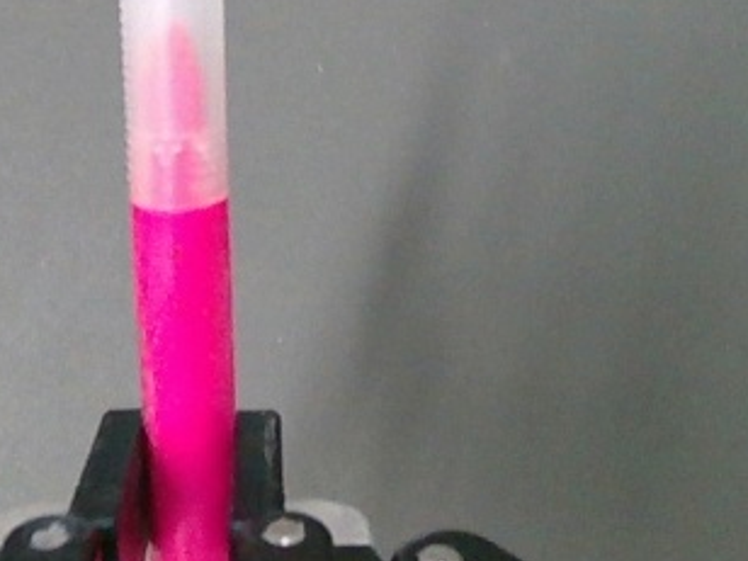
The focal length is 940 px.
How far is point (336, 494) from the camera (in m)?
0.375
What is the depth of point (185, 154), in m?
0.133
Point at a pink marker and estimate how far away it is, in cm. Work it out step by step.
Position in the image: (180, 316)
Endpoints: (140, 347), (235, 343)
Apparent size = √((235 − 140)² + (347 − 343)²) = 95 px
Physical size ≈ 1.4 cm
Distance from the camera = focal length × physical size ÷ apparent size = 940 × 1.4 ÷ 95 = 13.9 cm
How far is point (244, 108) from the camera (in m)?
0.408
